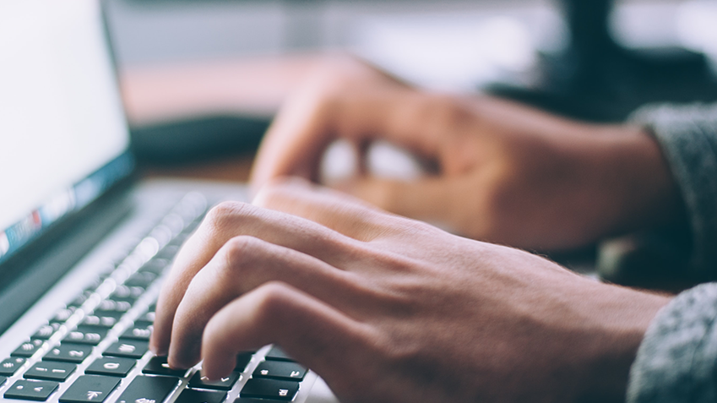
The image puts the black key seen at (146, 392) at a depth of 29.7 centimeters.
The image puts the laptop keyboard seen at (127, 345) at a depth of 32.8 centimeters.
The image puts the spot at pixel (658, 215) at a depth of 43.4 centimeters.
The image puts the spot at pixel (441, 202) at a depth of 44.7 centimeters.
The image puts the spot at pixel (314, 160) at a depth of 48.7 centimeters.
